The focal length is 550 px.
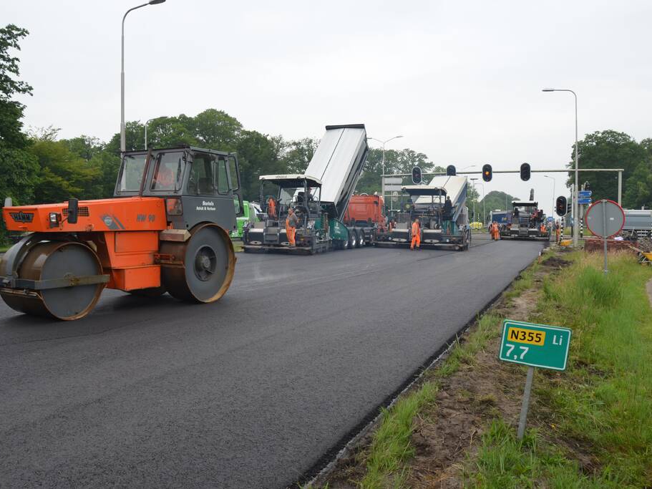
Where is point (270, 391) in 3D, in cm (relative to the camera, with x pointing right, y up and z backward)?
(-47, -125, -468)

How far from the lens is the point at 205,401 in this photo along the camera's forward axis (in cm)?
442

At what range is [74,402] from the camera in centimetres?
432

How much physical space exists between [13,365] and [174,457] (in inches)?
110

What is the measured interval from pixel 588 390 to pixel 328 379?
2375 mm

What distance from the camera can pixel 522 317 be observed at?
27.0ft

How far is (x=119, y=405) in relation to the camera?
4285 millimetres

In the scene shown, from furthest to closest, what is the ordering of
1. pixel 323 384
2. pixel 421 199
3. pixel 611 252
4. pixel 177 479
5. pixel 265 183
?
pixel 421 199 → pixel 265 183 → pixel 611 252 → pixel 323 384 → pixel 177 479

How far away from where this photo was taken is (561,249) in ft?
87.4

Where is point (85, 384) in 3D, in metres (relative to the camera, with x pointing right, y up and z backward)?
(-2.08, -1.21, -4.76)

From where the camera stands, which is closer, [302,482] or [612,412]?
[302,482]

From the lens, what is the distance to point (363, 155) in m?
23.0

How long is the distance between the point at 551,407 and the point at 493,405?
1.77 feet

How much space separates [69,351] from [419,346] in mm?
3847

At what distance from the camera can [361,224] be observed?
28723mm

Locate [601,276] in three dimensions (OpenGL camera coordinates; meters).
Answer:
(4.90, -0.56, -9.89)

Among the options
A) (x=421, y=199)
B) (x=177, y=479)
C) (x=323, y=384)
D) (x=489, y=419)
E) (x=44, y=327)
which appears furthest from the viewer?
(x=421, y=199)

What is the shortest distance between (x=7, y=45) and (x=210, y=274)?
2418 centimetres

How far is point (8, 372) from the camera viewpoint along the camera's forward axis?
505 centimetres

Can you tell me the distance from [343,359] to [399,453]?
2.35 meters

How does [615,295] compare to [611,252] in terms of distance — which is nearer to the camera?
[615,295]

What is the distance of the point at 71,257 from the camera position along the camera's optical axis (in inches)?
282
